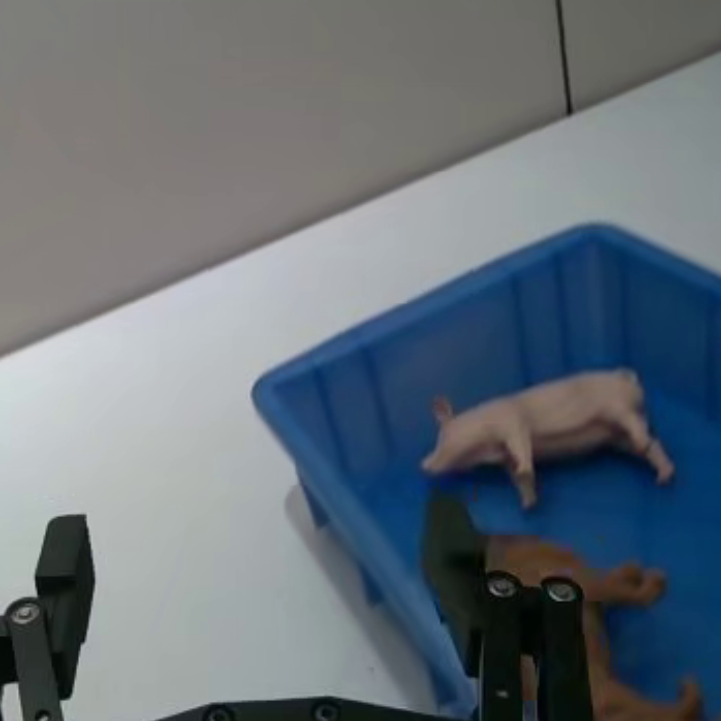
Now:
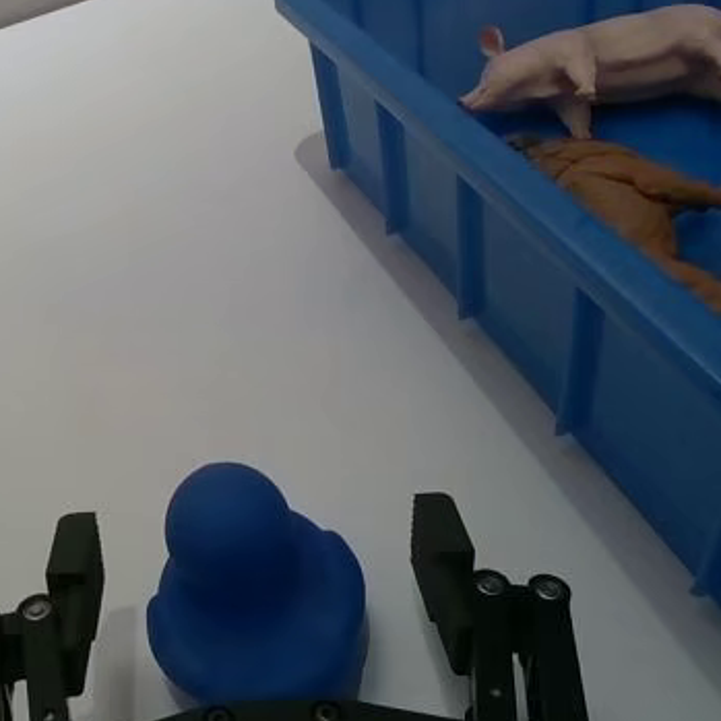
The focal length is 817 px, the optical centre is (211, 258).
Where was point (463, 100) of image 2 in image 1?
[424, 464]
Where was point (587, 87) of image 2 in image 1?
[525, 464]
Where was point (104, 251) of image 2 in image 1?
[120, 621]
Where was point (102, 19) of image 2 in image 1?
[106, 346]
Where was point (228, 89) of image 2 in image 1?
[221, 430]
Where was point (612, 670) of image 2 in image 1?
out of view
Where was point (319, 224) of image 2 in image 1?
[308, 589]
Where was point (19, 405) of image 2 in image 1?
out of view
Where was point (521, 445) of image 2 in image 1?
out of view
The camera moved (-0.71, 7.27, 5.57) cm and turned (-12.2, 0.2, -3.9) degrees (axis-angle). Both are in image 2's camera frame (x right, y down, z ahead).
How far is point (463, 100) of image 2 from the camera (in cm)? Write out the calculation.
Same point in image 1: (424, 464)
Lens distortion: small
With the camera's turn undone = (424, 464) rotated by (12.2, -0.2, 3.9) degrees = (406, 299)
Parallax in y = 299 − 100 = 199 px
Pixels from centre = 299 − 258 = 41 px
Depth = (focal length × move down − pixels from centre × move ahead) ÷ parallax = (817 × 7.27 − 41 × 5.57) ÷ 199 = (5939.59 − 228.37) ÷ 199 = 5711.22 ÷ 199 = 28.7 cm
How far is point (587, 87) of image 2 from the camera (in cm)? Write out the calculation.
Same point in image 1: (525, 464)
Lens distortion: small
With the camera's turn undone = (525, 464) rotated by (12.2, -0.2, 3.9) degrees = (503, 306)
Parallax in y = 306 − 87 = 219 px
Pixels from centre = 306 − 258 = 48 px
Depth = (focal length × move down − pixels from centre × move ahead) ÷ parallax = (817 × 7.27 − 48 × 5.57) ÷ 219 = (5939.59 − 267.36) ÷ 219 = 5672.23 ÷ 219 = 25.9 cm
